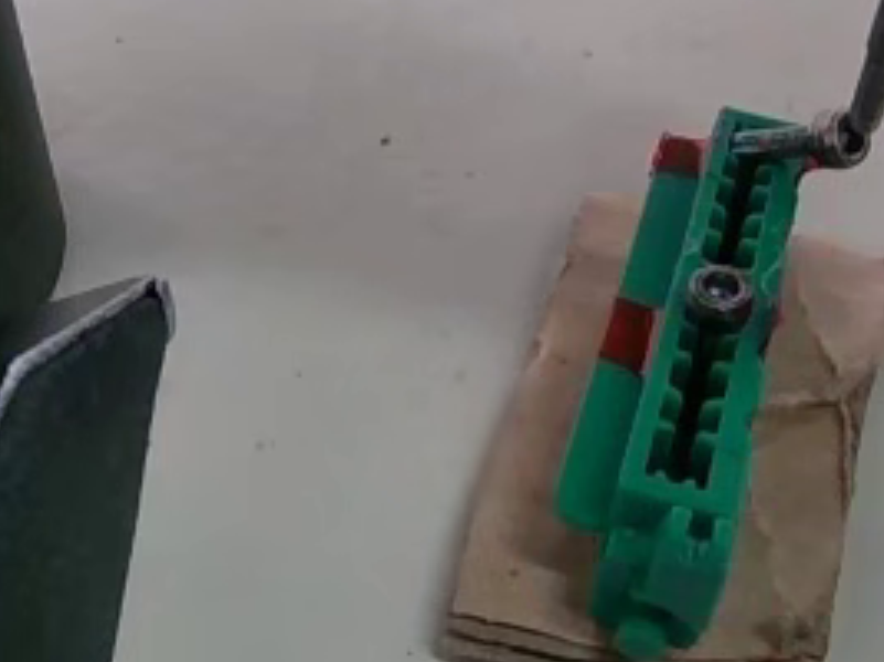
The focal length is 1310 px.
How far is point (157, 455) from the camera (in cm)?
10.5
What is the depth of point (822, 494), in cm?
10.3
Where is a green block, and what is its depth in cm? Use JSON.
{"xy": [657, 458], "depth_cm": 9.4}
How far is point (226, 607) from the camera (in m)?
0.094
